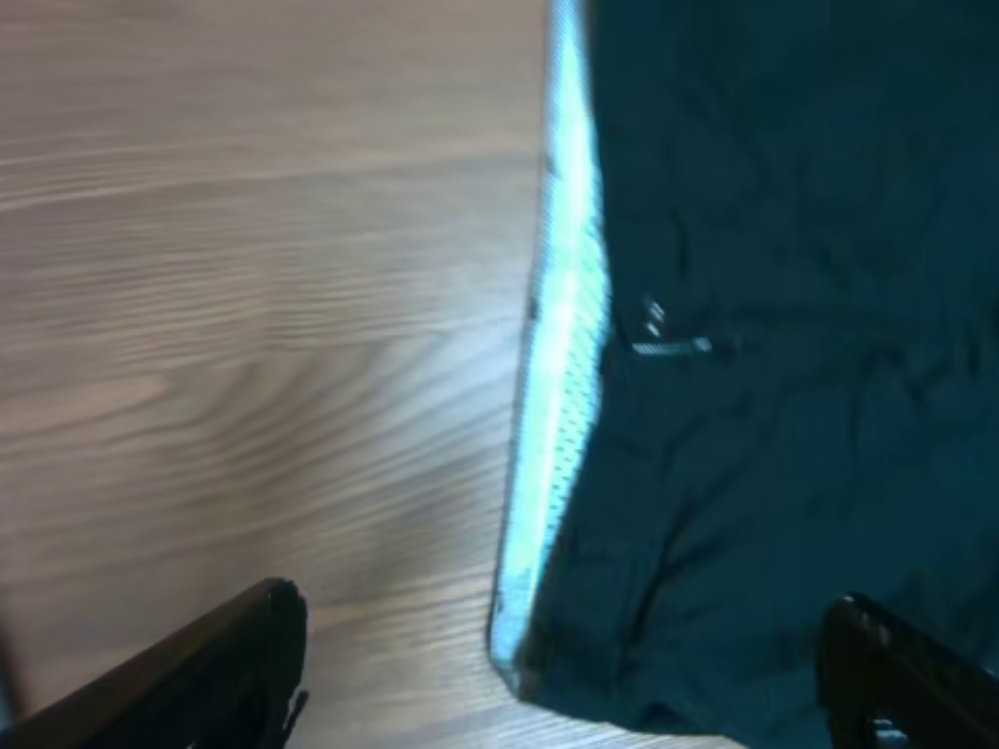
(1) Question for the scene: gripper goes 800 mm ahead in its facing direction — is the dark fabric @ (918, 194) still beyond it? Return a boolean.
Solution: false
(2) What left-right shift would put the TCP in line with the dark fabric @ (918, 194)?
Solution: 218 mm to the right
